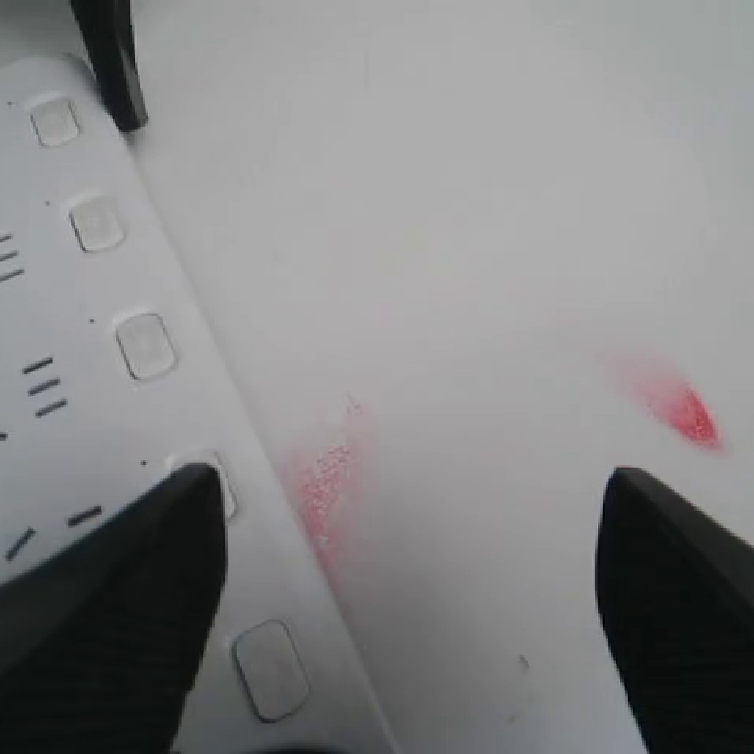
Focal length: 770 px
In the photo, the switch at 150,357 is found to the left of the gripper.
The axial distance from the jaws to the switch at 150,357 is 8.2 centimeters.
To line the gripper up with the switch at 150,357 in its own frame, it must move 0.3 centimeters up.
